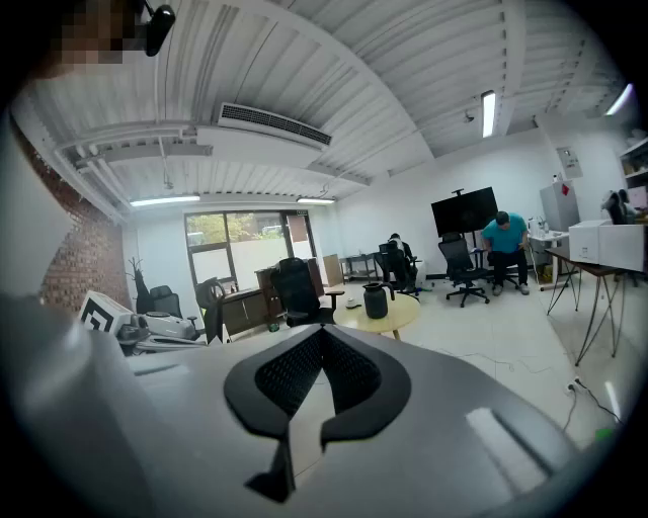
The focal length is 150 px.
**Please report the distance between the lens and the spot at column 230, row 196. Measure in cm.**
318.2 cm.

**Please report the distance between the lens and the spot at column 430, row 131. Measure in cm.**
198.8 cm.

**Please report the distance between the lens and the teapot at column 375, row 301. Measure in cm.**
84.6 cm.

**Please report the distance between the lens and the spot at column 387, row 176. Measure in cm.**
369.7 cm.

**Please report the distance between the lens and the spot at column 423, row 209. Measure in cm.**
315.0 cm.

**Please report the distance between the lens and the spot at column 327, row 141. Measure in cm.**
181.4 cm.

